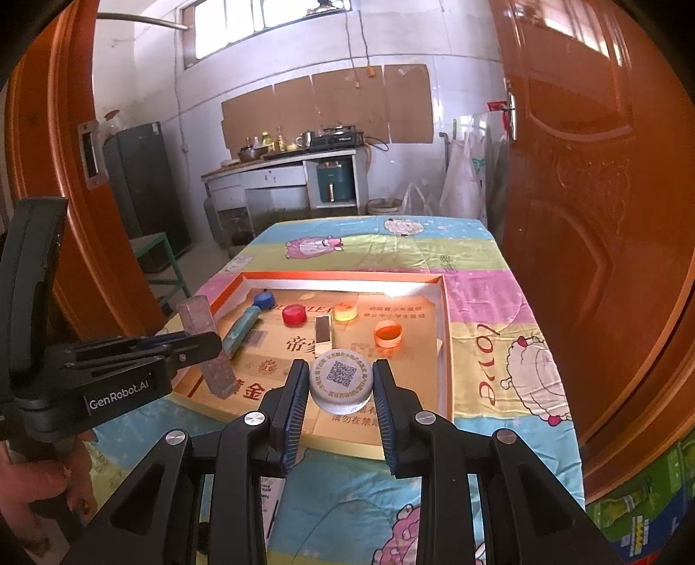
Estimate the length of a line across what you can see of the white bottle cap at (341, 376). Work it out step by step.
True size: about 3.1 cm
Edge pixels: (341, 348), (341, 415)
Size in pixels = 415 - 348 = 67 px
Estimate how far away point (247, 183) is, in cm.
170.0
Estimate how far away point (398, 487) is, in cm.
15.9
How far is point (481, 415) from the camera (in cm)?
19.7
